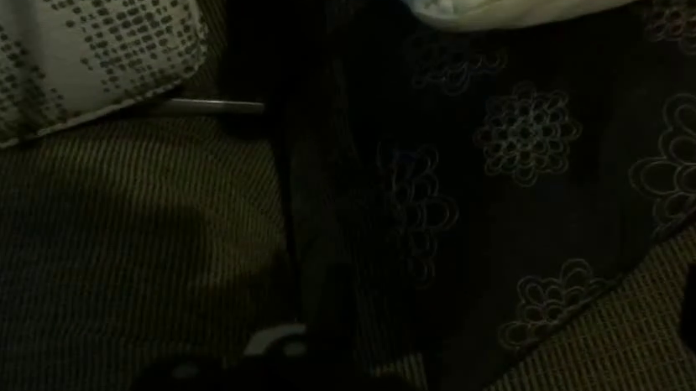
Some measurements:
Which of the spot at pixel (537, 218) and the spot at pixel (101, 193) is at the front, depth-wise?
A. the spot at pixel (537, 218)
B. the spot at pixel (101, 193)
A. the spot at pixel (537, 218)
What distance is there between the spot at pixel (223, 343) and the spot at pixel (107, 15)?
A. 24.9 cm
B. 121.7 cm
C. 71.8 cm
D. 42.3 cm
A. 24.9 cm
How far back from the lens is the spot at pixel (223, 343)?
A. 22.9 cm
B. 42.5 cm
B. 42.5 cm
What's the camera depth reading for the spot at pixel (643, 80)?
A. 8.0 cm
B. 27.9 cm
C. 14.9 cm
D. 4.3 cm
B. 27.9 cm
